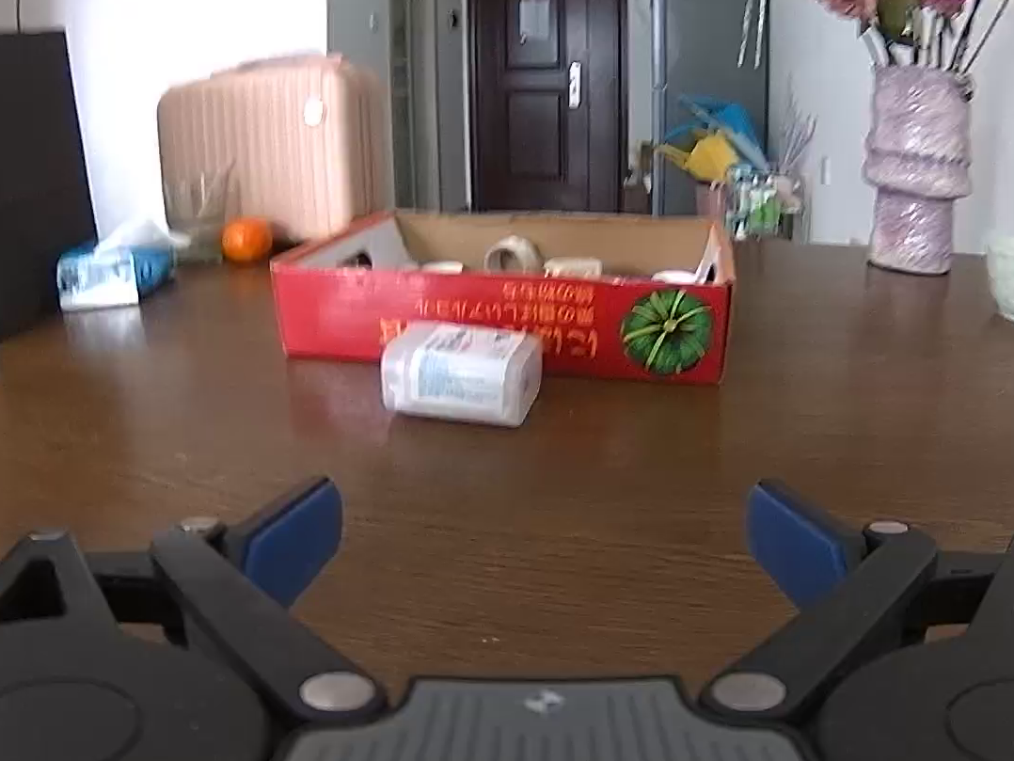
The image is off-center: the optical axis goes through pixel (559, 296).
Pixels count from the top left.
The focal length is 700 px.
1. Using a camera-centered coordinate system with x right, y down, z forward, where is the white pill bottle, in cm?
[-4.7, 2.9, 38.8]
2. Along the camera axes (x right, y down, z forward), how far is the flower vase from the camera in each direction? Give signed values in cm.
[41.0, -15.3, 69.1]
